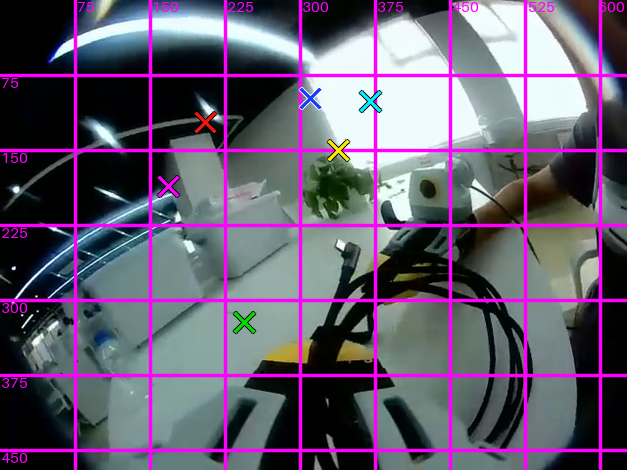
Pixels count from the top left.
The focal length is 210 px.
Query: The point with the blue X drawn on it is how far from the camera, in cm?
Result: around 242cm
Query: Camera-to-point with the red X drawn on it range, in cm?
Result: around 251cm
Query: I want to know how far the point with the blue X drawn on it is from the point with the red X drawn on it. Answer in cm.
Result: around 169cm
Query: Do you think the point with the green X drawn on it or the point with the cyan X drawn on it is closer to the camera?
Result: the point with the green X drawn on it
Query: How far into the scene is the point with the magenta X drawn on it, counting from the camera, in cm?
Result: around 272cm
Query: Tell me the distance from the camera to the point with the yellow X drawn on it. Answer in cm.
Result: around 257cm
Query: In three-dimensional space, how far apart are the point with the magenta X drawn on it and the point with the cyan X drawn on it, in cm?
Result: around 337cm
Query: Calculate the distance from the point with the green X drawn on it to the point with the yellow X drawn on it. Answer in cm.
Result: around 261cm
